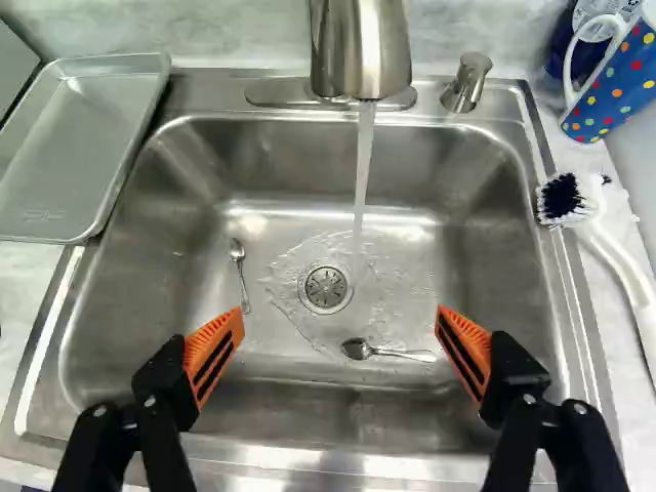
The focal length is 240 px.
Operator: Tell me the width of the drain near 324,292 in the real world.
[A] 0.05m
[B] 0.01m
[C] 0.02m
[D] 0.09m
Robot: [D] 0.09m
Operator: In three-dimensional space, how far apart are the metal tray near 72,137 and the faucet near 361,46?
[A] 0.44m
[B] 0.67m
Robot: [A] 0.44m
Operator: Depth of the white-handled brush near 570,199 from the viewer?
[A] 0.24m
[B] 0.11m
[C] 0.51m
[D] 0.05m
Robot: [A] 0.24m
